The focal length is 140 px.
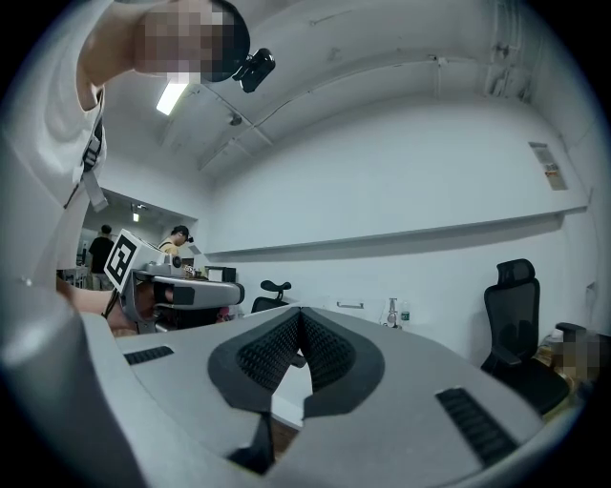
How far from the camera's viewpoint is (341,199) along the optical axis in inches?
48.19

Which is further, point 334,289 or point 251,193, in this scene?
point 251,193

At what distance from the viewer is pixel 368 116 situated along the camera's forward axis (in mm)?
1220

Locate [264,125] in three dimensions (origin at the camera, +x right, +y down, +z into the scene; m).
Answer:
(-0.498, -1.564, 1.642)

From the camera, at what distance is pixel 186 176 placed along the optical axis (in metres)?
2.207

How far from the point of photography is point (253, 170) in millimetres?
2060

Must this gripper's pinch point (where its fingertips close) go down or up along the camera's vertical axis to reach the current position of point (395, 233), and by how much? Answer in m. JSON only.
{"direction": "up", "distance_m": 0.095}

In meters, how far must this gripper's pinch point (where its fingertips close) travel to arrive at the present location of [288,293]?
1.478

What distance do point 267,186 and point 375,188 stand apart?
50.74 inches

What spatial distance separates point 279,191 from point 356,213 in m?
0.952

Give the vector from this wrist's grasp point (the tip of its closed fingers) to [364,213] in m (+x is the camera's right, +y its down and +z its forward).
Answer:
(0.512, -0.267, 0.992)

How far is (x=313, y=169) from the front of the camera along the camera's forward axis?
145.1 cm

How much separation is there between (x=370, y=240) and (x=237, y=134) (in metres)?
2.317

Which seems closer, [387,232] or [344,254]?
[387,232]

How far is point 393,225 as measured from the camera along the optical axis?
3.145 feet

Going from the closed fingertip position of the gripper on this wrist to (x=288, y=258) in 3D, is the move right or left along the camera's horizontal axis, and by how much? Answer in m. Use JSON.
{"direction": "left", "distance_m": 0.132}

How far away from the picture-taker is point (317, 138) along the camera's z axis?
1524 mm

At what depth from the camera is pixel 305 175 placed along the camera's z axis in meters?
1.494

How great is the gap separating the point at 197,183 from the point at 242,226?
1.651 meters

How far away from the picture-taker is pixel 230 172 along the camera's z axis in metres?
2.488

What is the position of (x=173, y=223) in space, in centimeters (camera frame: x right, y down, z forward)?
(-334.6, -41.7, 303.6)

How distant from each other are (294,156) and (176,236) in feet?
5.501

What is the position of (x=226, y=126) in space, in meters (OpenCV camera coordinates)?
(-1.135, -1.726, 1.718)

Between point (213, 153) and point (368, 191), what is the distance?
2.642 m

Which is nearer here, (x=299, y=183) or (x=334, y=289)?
(x=334, y=289)
